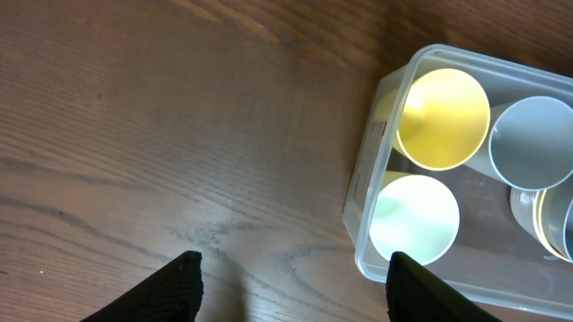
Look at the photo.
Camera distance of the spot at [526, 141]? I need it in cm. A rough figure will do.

27 cm

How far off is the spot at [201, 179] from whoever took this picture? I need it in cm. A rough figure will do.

32 cm

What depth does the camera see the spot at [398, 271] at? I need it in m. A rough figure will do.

0.08 m

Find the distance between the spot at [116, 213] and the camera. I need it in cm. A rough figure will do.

32 cm

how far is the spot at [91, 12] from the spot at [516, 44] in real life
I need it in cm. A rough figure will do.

43 cm

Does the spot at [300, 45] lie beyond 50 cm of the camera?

no

